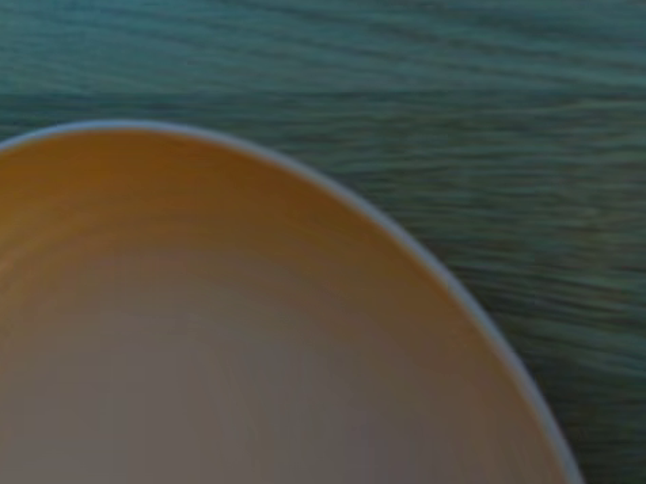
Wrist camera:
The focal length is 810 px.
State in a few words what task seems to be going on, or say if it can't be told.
Can't be told; just a close view of a dish
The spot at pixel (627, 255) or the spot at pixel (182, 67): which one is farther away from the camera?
the spot at pixel (182, 67)
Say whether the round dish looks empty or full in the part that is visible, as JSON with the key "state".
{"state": "empty"}
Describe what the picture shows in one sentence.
Part of a round orange-brown dish with a pale rim, seen up close on a wood-grain surface.
